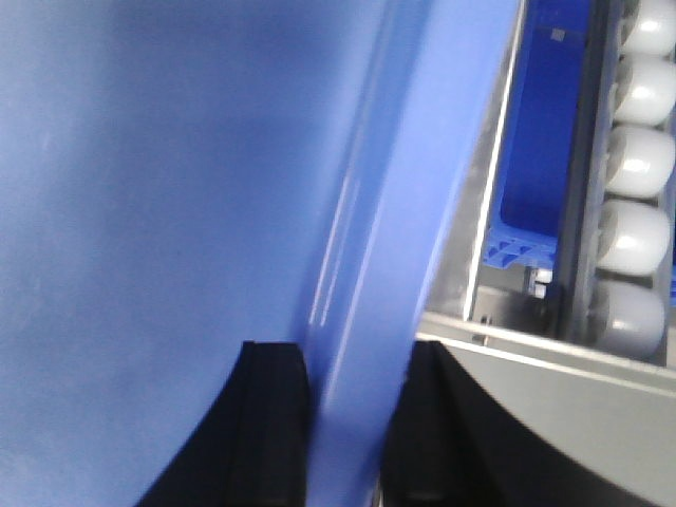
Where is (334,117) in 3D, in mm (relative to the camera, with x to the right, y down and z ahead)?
(-1, -45, 197)

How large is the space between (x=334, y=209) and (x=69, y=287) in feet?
0.322

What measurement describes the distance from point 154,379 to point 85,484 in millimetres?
42

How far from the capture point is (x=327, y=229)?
0.631ft

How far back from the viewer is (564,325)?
0.231 meters

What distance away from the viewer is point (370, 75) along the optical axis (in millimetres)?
189

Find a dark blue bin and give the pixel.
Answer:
[544,136]

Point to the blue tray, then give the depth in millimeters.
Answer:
[136,211], 188 millimeters

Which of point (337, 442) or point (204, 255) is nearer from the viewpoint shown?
point (337, 442)

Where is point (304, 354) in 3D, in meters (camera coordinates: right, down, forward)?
(-0.007, 0.025, 0.112)

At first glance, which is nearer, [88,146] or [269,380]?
[269,380]

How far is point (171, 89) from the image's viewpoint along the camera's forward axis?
193 millimetres

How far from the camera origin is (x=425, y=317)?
22.8 cm

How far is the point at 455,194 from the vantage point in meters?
0.089

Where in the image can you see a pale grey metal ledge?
(592,413)

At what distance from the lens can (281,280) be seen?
194 mm

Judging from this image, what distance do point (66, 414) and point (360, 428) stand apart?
0.454 ft

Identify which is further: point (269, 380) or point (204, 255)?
point (204, 255)

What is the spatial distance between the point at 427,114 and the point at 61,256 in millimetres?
152

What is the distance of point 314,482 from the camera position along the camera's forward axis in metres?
0.094
